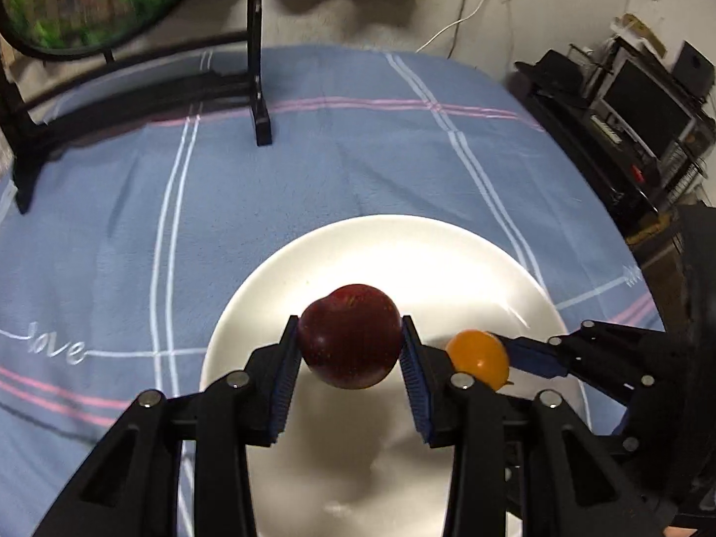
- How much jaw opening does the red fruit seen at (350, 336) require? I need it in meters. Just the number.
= 0.038
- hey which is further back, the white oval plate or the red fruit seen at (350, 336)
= white oval plate
